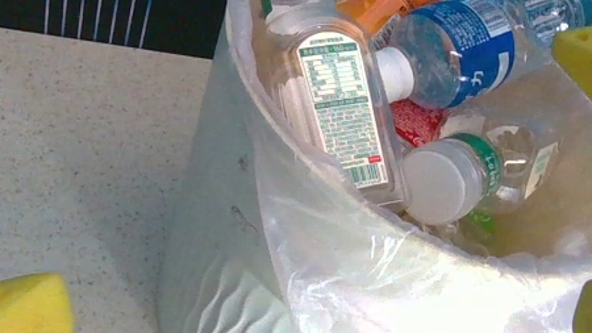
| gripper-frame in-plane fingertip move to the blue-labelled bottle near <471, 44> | Right 0.08 m / down 0.02 m |
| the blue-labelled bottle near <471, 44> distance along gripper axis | 0.21 m |
